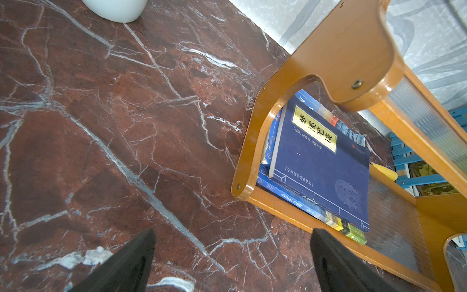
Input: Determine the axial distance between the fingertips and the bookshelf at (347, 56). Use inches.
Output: About 3.1 inches.
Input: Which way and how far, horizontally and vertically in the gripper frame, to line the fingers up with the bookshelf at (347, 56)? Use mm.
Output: 89 millimeters right, then 88 millimeters up.
